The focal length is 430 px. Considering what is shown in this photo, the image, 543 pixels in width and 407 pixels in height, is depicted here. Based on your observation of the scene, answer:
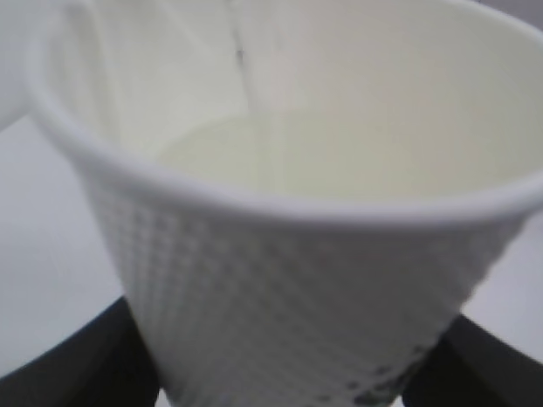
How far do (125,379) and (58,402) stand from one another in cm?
2.5

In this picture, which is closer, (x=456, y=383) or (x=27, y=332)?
(x=456, y=383)

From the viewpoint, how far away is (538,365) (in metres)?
0.076

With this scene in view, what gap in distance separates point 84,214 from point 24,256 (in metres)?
0.055

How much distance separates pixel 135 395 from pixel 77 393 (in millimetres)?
29

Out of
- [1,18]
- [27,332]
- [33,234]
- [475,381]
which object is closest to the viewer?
[475,381]

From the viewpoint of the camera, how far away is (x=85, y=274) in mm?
311

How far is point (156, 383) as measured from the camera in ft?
0.350

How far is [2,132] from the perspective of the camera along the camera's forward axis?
47.1 centimetres

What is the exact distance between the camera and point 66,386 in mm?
69

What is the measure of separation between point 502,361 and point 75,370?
0.073 metres

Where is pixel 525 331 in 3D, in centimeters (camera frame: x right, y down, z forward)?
(15.8, 8.0, 27.3)

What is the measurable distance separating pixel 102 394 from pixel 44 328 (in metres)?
0.234

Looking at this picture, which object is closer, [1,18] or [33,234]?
[33,234]

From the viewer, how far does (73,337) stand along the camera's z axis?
8.7 centimetres

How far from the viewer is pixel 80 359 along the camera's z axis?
78mm

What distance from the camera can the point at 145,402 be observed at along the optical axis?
0.100 m

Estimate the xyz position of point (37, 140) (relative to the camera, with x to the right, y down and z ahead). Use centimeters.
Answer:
(-24.8, -6.7, 45.7)

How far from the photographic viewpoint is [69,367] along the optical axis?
0.075 meters

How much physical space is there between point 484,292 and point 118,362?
0.278 metres

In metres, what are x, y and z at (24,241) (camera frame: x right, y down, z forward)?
(-0.192, 0.029, 0.338)

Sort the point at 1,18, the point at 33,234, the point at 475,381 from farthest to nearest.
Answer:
1. the point at 1,18
2. the point at 33,234
3. the point at 475,381

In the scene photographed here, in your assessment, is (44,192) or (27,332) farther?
(44,192)
